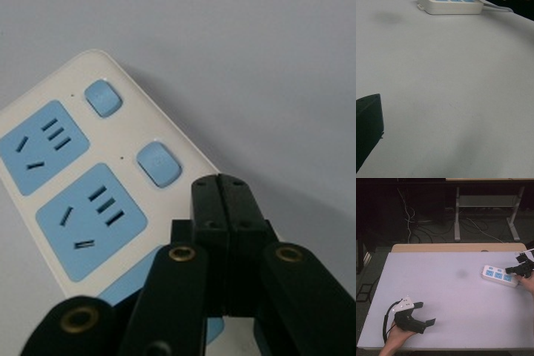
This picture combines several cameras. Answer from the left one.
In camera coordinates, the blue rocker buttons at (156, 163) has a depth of 12.1 centimeters.
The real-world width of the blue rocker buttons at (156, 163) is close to 1.2 centimeters.
